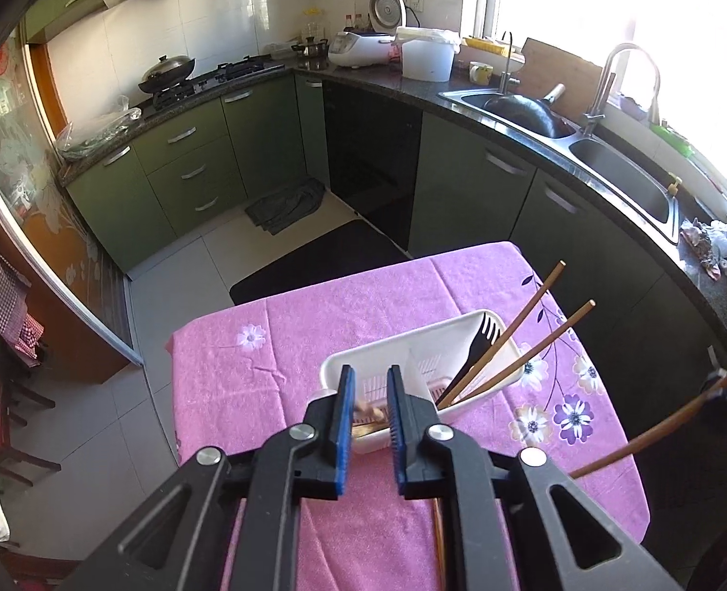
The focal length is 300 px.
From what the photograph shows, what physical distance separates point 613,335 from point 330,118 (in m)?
1.373

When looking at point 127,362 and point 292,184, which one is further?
point 292,184

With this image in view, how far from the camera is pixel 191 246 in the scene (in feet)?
5.018

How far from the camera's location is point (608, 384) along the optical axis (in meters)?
0.662

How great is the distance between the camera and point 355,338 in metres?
0.389

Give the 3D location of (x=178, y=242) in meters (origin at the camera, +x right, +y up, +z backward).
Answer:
(-1.079, 0.313, -1.498)

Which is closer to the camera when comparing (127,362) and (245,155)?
(127,362)

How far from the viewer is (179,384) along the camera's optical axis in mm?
347

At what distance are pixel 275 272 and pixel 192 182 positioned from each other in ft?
2.200

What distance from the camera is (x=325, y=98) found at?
44.77 inches

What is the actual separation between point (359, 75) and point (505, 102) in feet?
1.899

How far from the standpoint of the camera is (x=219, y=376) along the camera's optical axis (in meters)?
0.358

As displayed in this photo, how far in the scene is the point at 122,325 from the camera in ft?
3.521

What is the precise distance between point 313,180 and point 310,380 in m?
1.672

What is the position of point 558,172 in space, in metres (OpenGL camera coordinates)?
(0.448, 0.289, -0.544)

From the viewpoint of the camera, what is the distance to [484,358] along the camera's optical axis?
22.1 cm

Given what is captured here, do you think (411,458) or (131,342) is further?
(131,342)

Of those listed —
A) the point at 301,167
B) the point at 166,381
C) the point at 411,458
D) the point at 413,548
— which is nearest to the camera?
the point at 411,458

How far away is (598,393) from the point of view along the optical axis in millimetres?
320

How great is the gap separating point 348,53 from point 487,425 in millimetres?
1355

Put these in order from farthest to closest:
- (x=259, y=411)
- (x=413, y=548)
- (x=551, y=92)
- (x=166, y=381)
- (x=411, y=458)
(x=166, y=381), (x=551, y=92), (x=259, y=411), (x=413, y=548), (x=411, y=458)

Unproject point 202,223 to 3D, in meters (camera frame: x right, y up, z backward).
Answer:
(-0.924, 0.414, -1.510)

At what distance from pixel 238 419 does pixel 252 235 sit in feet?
4.614
